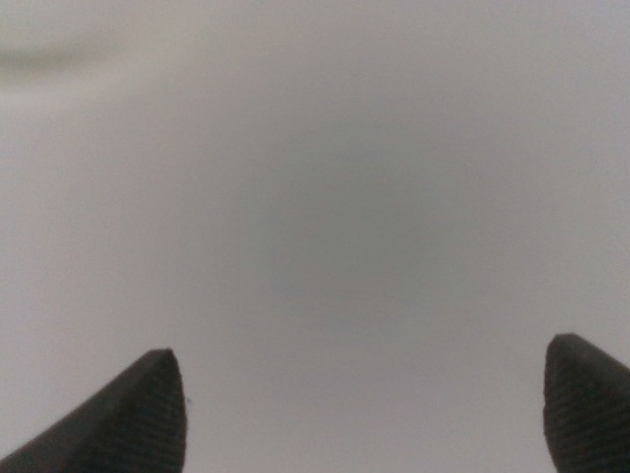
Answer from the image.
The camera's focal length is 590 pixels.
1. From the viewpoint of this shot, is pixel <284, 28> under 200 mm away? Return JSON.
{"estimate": false}
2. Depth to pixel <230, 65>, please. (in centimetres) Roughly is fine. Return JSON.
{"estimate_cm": 27}
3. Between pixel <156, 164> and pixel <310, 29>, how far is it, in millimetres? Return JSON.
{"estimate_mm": 91}
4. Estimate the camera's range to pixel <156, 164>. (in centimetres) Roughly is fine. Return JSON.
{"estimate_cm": 27}
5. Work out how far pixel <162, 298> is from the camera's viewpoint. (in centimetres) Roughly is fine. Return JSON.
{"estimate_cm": 26}
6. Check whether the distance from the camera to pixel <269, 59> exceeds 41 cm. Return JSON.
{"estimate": false}
